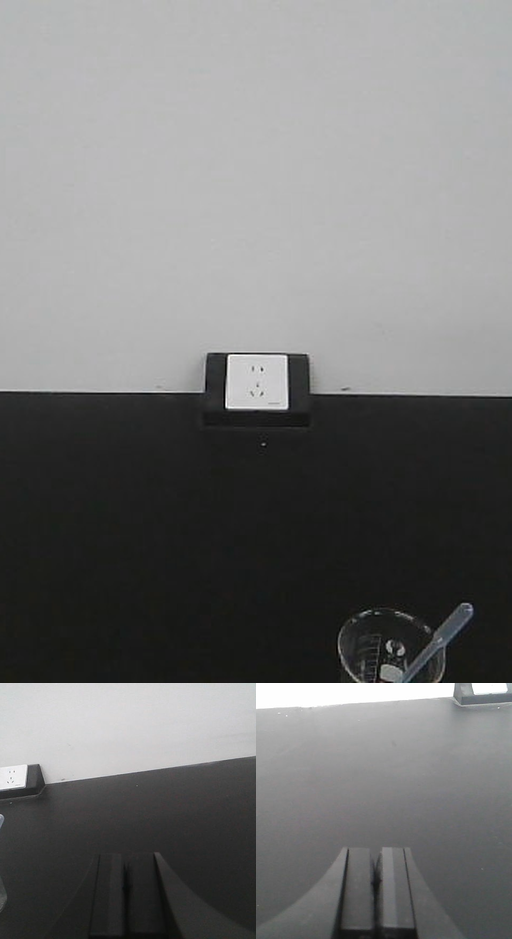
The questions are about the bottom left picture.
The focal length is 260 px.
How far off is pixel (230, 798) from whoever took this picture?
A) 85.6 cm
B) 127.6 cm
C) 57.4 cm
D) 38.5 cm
C
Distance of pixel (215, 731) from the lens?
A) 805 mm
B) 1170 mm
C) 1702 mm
A
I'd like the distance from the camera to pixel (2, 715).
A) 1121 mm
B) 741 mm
B
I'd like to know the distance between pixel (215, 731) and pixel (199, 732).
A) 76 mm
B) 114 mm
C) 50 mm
C
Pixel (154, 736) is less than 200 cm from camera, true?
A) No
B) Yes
B
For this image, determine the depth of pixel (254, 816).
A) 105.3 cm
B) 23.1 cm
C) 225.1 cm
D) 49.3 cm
D
